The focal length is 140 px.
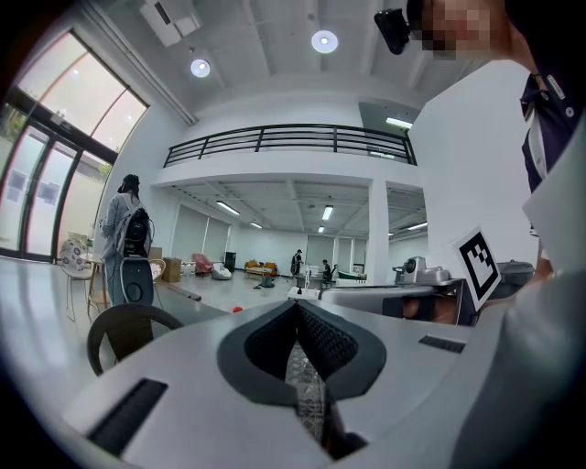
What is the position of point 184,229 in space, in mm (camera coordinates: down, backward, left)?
(-127, -3852, 3601)

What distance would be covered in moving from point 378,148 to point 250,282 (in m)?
5.241

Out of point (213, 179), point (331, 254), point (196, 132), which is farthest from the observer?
point (331, 254)

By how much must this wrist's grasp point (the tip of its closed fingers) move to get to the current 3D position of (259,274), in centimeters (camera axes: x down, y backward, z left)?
(170.9, -558.9, 148.9)

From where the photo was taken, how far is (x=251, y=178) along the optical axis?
2279mm

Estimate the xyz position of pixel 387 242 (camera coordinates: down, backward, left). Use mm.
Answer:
(123, -1683, -1281)

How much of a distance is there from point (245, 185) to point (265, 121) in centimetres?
152.9

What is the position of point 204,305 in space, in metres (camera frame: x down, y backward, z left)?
(1.212, -1.928, 1.500)

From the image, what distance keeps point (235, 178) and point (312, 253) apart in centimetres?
491.0

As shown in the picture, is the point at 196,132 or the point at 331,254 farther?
the point at 331,254

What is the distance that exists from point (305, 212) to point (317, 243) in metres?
2.366

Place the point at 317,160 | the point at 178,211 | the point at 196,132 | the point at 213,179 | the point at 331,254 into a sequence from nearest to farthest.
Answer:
the point at 317,160 < the point at 213,179 < the point at 196,132 < the point at 178,211 < the point at 331,254

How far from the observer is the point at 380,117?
9.801ft

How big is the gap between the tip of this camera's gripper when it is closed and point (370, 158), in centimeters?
244.8

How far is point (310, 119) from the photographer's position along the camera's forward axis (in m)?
2.416

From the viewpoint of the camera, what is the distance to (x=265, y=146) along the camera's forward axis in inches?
91.73

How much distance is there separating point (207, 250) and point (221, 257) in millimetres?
996

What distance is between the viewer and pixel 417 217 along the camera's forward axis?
345.3cm

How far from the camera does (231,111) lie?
8.951 ft

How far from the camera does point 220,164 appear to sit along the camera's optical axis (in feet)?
7.249

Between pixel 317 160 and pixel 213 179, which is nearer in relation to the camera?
pixel 317 160

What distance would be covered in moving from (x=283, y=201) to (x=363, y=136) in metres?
2.437

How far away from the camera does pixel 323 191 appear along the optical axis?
116.71 inches

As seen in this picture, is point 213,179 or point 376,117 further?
point 376,117

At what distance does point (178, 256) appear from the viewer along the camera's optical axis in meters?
3.625

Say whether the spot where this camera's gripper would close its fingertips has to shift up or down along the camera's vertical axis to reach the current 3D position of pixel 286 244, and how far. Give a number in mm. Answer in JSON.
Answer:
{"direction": "down", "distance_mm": 450}

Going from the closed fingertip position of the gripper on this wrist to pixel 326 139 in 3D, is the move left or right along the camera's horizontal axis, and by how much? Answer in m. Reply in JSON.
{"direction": "right", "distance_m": 0.574}
